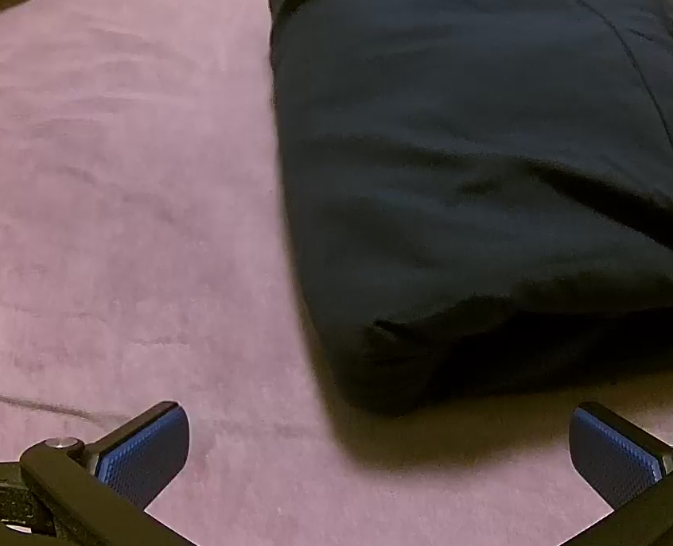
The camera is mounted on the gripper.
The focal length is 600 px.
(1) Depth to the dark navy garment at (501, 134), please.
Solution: Its depth is about 23 cm.
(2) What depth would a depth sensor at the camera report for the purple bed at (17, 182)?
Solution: The depth is 41 cm.
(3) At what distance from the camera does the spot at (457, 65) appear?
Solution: That's 26 cm.
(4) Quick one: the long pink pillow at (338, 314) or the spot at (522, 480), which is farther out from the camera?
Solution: I can't see the long pink pillow here.
